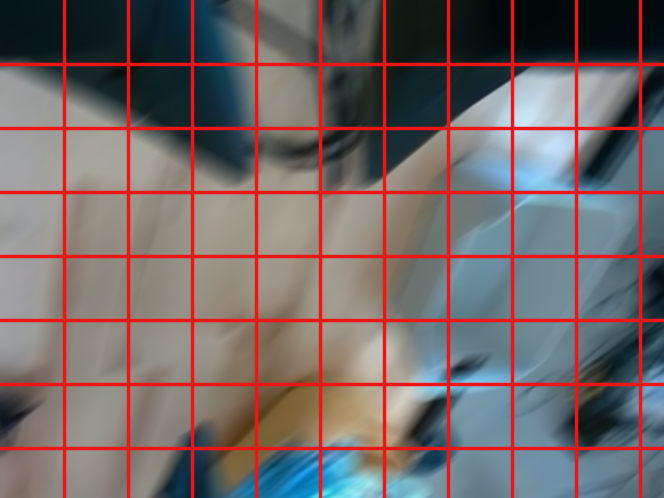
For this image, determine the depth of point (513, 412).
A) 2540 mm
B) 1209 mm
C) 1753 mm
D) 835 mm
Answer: A
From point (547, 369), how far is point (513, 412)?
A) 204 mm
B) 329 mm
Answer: B
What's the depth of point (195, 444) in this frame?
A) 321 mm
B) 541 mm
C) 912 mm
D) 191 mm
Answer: A
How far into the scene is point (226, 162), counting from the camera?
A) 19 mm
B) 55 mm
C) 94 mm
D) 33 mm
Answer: C
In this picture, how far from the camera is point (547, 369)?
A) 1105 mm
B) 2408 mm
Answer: B
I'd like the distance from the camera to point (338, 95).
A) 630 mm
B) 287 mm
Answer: B
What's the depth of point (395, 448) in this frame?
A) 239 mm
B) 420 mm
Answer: B
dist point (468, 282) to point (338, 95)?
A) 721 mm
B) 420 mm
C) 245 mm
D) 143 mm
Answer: C
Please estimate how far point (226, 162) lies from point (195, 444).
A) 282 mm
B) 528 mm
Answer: A
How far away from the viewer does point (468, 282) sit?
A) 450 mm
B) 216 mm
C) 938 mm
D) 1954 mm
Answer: A
